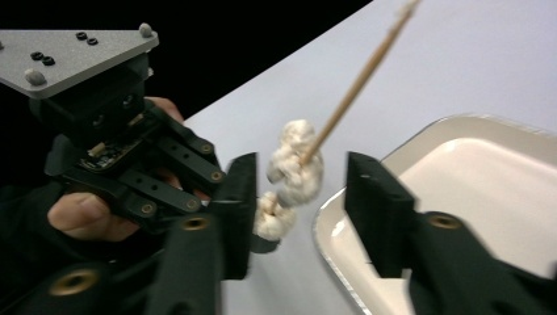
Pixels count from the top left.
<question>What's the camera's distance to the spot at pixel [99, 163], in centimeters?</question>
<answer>15.0</answer>
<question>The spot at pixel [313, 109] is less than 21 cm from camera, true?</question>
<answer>No</answer>
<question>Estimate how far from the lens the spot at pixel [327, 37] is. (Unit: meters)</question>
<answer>0.486</answer>
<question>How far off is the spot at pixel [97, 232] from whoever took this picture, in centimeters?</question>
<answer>18.6</answer>
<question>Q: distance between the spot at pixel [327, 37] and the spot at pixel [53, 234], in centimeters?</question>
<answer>45.6</answer>
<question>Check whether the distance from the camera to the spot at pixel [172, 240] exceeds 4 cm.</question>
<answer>Yes</answer>
